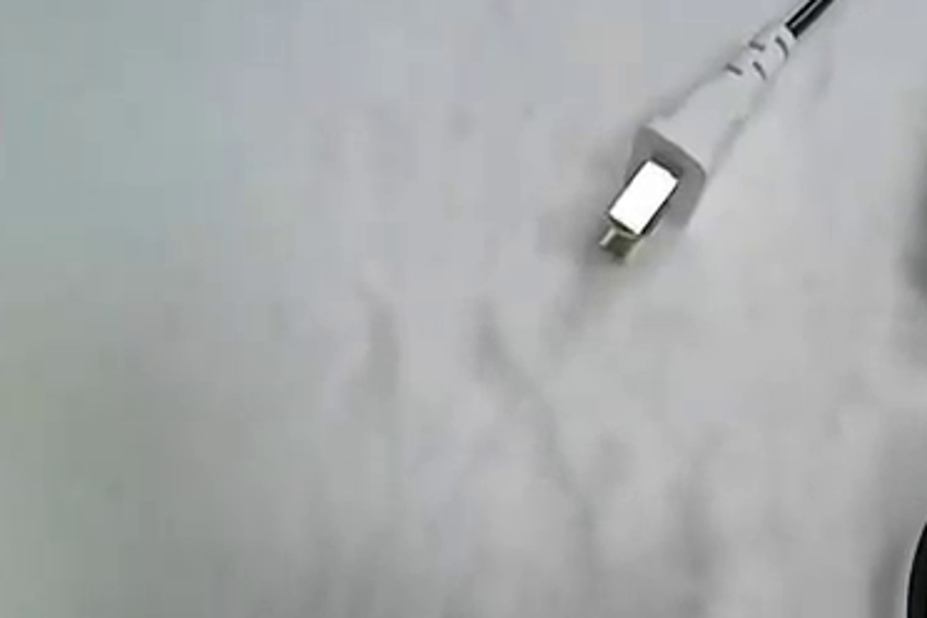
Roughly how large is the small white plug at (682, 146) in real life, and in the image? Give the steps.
Actual size ≈ 3.9 cm
Edges: (613, 257), (745, 46)
Size in the image = √((745 - 613)² + (257 - 46)²) = 249 px
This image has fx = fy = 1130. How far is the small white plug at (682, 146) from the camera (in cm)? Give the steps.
Depth = focal length × actual size / size in the image = 1130 × 3.9 / 249 = 17.7 cm
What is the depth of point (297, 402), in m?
0.182
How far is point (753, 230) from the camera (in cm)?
17.8
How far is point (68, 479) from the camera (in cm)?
18.5
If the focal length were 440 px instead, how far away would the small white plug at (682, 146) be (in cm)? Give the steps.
Depth = focal length × actual size / size in the image = 440 × 3.9 / 249 = 6.9 cm
